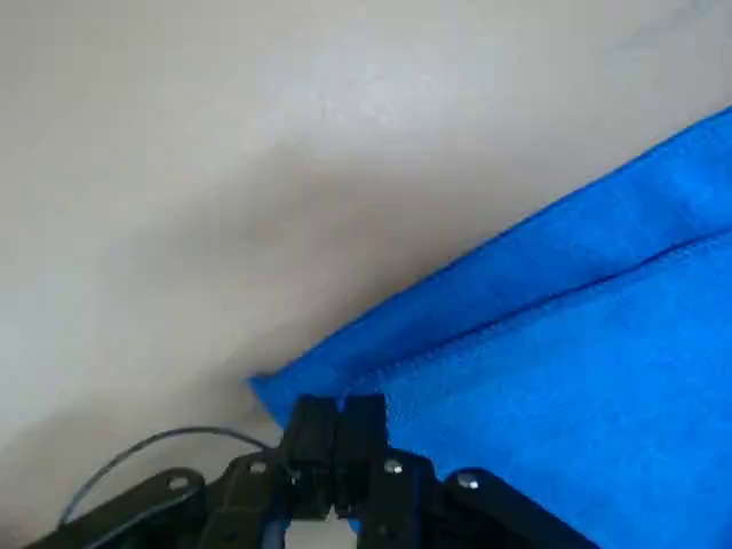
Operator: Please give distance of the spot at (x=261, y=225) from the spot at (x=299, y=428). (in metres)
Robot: 0.085
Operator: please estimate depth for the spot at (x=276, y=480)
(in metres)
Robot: 0.099
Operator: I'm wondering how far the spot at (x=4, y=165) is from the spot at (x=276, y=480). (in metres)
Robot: 0.165
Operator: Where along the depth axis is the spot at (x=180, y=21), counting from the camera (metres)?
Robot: 0.158
